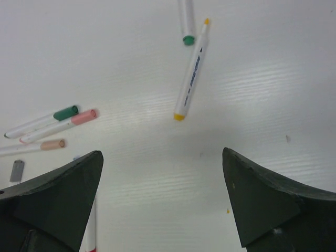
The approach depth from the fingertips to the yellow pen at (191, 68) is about 0.11 m.
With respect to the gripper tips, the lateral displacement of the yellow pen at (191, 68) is 0.03 m right.
